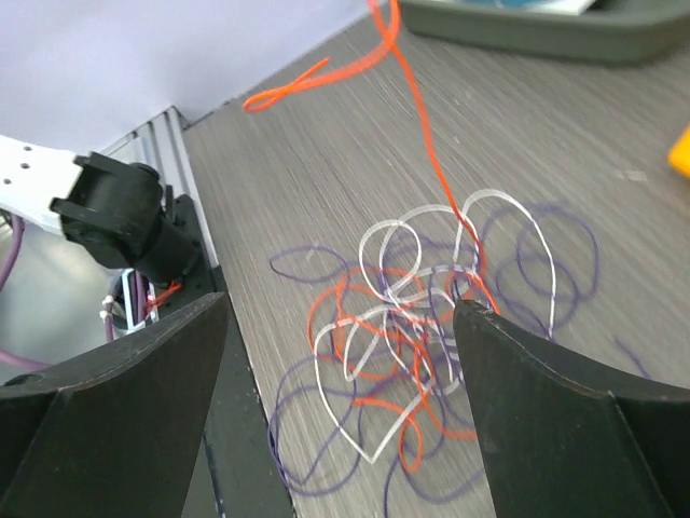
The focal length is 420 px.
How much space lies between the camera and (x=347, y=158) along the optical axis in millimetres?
479

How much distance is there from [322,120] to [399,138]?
0.372 ft

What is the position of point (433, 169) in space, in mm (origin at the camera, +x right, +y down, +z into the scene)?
(88, -90, 428)

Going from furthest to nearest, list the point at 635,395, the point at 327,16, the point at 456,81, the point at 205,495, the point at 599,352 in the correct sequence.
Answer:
1. the point at 327,16
2. the point at 456,81
3. the point at 205,495
4. the point at 599,352
5. the point at 635,395

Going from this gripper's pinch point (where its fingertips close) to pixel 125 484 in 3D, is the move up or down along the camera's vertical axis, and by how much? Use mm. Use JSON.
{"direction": "down", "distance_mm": 27}

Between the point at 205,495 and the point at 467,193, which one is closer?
the point at 205,495

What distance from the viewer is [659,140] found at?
358 millimetres

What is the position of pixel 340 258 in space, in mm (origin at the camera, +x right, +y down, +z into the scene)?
(-6, 0, 417)

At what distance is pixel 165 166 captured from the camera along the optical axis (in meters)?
0.593

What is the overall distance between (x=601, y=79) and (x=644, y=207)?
0.499 ft

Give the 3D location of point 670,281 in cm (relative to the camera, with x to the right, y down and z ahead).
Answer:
(23.6, 1.6, 30.4)

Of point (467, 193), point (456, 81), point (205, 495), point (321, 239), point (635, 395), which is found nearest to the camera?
point (635, 395)

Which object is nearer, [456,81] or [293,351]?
[293,351]

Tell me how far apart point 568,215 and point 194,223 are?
1.310 feet

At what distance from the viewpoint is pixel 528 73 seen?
1.451 ft

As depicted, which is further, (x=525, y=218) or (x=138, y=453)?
(x=525, y=218)

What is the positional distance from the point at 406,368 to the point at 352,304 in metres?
0.079

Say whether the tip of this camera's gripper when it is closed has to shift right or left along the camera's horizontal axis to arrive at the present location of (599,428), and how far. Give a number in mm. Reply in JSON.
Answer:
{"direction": "right", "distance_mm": 42}

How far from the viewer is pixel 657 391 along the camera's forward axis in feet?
0.217

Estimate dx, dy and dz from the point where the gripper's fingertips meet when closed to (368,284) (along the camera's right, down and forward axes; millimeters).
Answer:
(23, 6, 241)

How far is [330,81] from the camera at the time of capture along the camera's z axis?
557 mm

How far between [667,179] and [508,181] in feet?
0.402

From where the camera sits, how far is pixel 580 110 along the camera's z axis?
40.0cm

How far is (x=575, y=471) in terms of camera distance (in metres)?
0.072

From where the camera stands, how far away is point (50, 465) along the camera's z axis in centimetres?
6.2

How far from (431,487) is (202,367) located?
0.784ft

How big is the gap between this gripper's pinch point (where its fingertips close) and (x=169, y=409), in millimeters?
65
